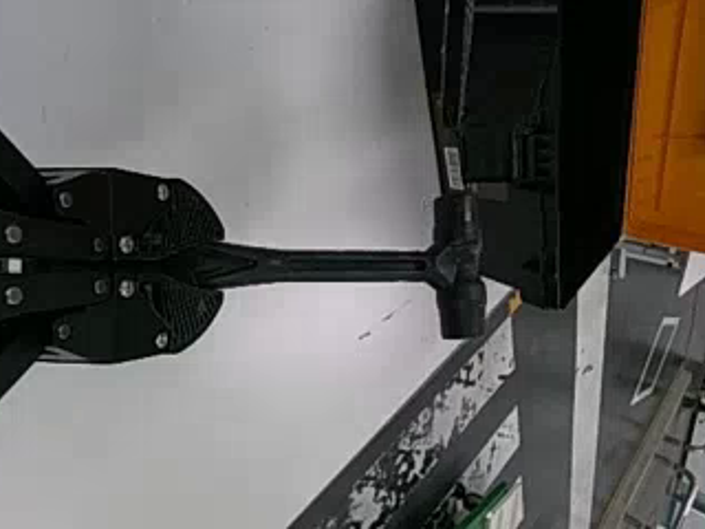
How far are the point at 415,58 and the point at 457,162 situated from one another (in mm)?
111

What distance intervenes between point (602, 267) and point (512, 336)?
1253 millimetres

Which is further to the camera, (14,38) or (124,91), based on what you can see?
(124,91)

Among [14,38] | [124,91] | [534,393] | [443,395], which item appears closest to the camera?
[14,38]

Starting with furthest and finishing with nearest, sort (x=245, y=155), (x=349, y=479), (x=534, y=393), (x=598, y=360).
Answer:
(x=598, y=360) → (x=534, y=393) → (x=349, y=479) → (x=245, y=155)

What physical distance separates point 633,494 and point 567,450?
9.953 feet

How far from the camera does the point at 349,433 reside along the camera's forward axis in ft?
1.77

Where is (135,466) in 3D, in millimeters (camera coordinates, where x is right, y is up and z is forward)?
(-163, -152, 366)

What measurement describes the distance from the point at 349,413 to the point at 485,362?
206.0cm

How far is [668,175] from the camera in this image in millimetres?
556

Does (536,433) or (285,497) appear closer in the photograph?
(285,497)

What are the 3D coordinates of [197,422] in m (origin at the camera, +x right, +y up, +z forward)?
(-0.126, -0.129, 0.395)

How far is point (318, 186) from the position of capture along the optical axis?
42.1 cm

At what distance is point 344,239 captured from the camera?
45.9cm

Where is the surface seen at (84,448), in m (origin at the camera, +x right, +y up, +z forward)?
(-0.185, -0.127, 0.336)

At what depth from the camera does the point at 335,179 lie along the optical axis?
43.3 cm

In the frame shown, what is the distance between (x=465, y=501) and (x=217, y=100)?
2901mm

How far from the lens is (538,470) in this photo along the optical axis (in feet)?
11.69

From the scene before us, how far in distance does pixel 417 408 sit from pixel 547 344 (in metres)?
1.31

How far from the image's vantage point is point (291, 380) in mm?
458

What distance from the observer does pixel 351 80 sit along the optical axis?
1.361ft

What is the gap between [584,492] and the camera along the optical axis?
188.21 inches

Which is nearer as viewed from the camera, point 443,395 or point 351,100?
point 351,100
